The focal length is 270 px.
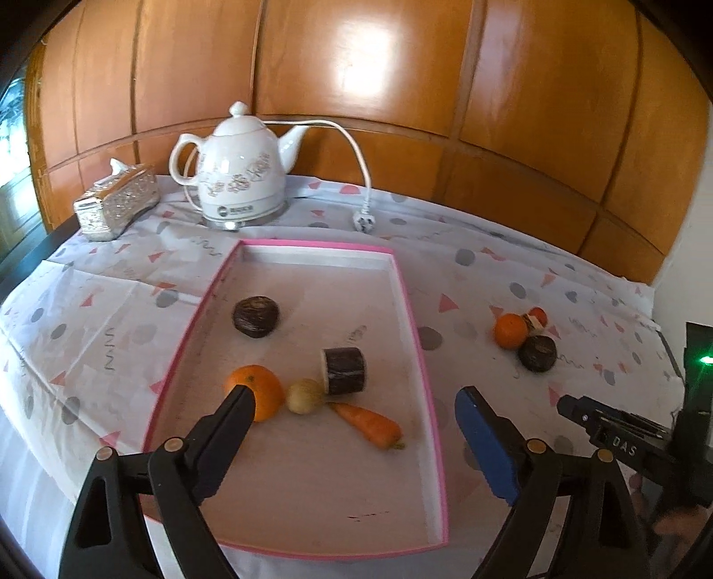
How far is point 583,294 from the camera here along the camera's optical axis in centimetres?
37.4

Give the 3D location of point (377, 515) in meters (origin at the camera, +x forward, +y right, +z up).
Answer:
(0.139, 0.015, -0.131)

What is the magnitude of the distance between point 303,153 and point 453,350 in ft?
1.466

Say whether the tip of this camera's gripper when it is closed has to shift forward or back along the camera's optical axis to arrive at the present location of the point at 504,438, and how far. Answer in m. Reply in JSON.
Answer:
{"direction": "back", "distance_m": 0.059}

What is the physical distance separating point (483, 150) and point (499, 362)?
0.398 m

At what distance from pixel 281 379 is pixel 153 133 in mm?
698

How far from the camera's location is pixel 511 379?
238 millimetres

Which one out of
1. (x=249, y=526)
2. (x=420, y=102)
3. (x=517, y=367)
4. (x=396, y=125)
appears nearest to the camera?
(x=249, y=526)

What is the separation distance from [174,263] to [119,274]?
10.1 cm

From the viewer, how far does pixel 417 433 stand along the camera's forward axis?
18.2 centimetres

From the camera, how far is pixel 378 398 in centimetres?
20.5

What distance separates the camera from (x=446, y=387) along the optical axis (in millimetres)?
223

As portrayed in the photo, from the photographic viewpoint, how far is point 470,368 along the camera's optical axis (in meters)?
0.242

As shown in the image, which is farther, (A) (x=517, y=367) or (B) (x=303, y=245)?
(B) (x=303, y=245)

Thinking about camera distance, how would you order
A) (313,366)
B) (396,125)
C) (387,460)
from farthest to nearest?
1. (396,125)
2. (313,366)
3. (387,460)

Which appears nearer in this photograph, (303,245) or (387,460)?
(387,460)

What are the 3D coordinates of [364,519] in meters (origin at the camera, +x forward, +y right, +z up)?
(0.136, 0.007, -0.133)

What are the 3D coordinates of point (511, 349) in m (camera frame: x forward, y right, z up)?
(0.269, 0.178, -0.045)

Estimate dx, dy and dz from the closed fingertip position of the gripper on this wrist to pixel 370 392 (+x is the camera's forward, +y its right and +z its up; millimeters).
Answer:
(78, 13, -30)

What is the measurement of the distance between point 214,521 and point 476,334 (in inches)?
11.68

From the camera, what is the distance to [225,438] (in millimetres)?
78

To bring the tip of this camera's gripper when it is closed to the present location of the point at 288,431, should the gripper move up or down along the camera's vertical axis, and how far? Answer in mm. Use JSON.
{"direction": "down", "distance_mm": 51}

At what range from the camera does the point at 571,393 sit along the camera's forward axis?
0.234m

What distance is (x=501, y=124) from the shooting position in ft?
1.184

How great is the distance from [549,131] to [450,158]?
22.3 centimetres

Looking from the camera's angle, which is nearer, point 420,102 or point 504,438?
point 504,438

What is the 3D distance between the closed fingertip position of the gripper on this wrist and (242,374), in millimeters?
83
